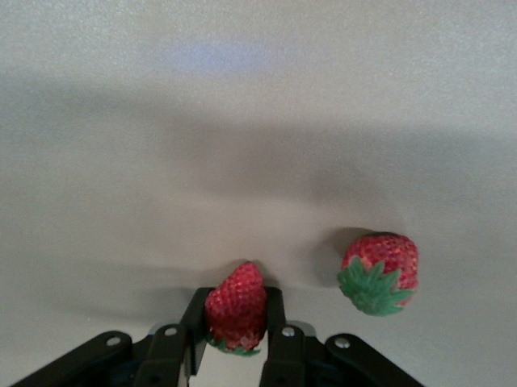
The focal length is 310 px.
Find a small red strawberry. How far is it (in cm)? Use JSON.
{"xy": [377, 276], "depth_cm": 12.2}
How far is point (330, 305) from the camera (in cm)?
15.8
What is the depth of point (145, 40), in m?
0.117
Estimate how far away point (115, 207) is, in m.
0.139
